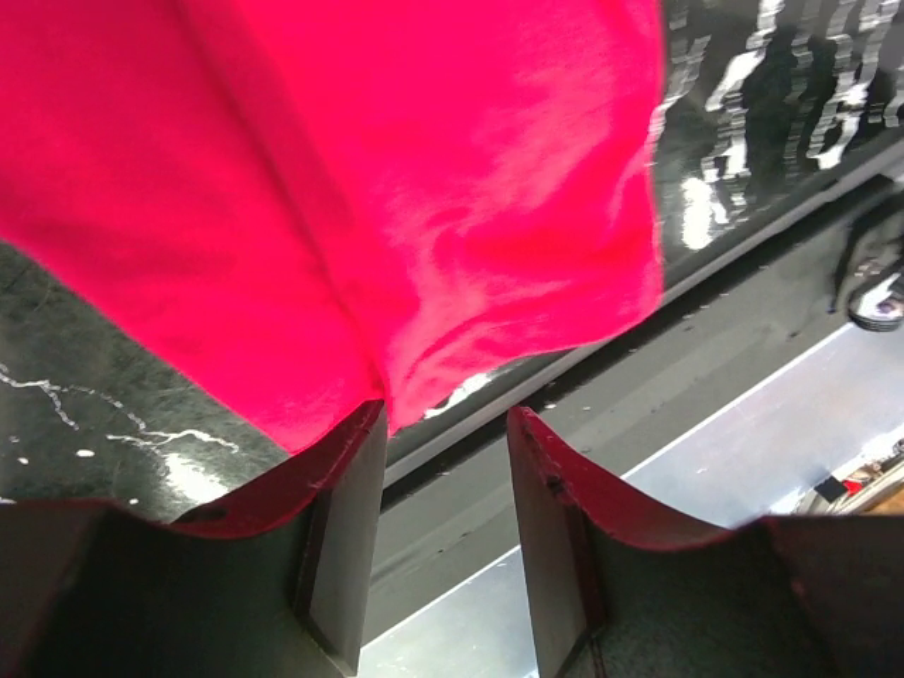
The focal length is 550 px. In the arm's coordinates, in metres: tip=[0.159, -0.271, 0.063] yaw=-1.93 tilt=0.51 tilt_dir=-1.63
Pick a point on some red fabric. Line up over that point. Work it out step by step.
Red fabric: pixel (336, 205)
Where the gripper would land: (393, 337)
Gap right in the picture ≈ -0.010 m
Gap up in the picture ≈ 0.044 m
Picture right, in the arm's axes = (cos(yaw), sin(yaw)) = (cos(-1.93), sin(-1.93)) = (-0.352, -0.936)
Picture up, in the arm's axes = (-sin(yaw), cos(yaw)) = (0.936, -0.352)
Move = gap right × picture right + gap up × picture up = -0.010 × (-0.352, -0.936) + 0.044 × (0.936, -0.352) = (0.045, -0.006) m
Goal = tip + move = (0.159, -0.271) + (0.045, -0.006) = (0.204, -0.277) m
Distance to move = √(0.045² + (-0.006)²) = 0.045 m
Lined up to begin with (within 0.02 m)? 0.045 ≥ 0.02, so no
